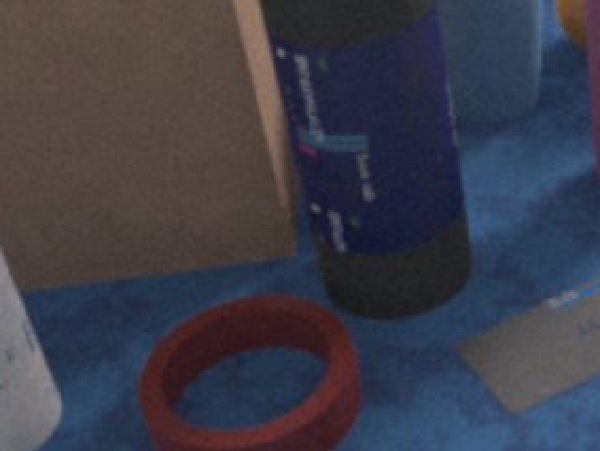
Prompt: What's the distance to point (101, 239) from the camera position in millimetres? Digits only.
Response: 681

Prompt: Between point (559, 71) and point (59, 133), which is at greater depth?
Response: point (559, 71)

Prompt: At what distance from the camera does point (426, 190) appear in millimetres? Digits only.
Response: 592

Prompt: Point (426, 190) from point (373, 279), distance in millimetres? Digits only.
Response: 53

Prompt: Find the depth of point (277, 199). In millimetres, please. Digits only.
Response: 662

Prompt: I'd like the distance from the camera to point (373, 279). In millimetres, please. Digits only.
Response: 616

Prompt: 400 mm: is point (112, 139) farther than that from the camera? (yes/no)
Response: yes

